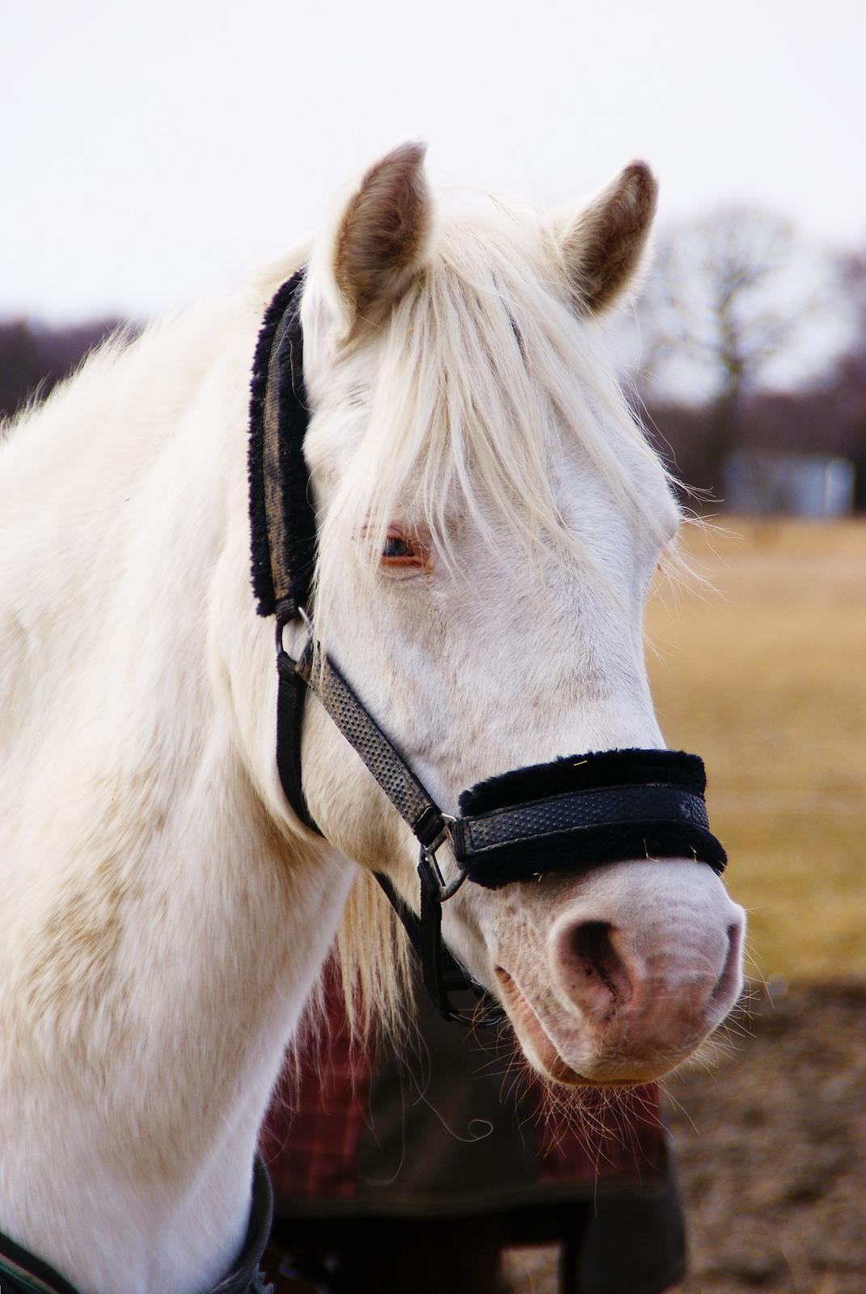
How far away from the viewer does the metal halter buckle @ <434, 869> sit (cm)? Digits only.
98.3
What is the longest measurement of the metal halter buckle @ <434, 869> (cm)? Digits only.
5.5
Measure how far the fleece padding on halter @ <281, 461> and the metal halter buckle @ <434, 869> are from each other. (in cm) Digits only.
27.8
